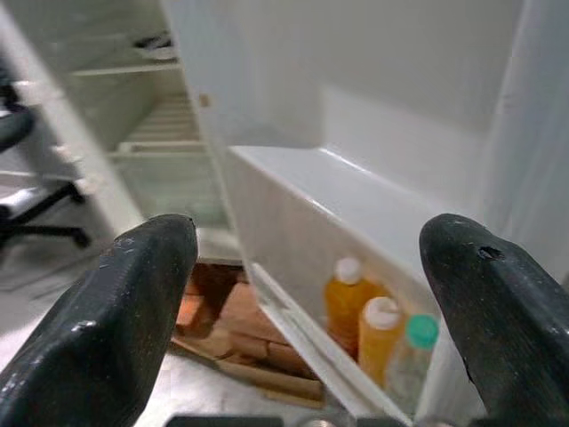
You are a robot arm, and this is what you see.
[INFO] depth at the door shelf @ column 356, row 208: 34.4 cm
[INFO] camera-nearest of point column 126, row 202 and point column 320, row 204: Point column 320, row 204
[INFO] camera-nearest of point column 197, row 52 and point column 345, row 206: Point column 345, row 206
[INFO] depth of point column 237, row 30: 40.2 cm
[INFO] point column 252, row 192 camera distance: 52.0 cm
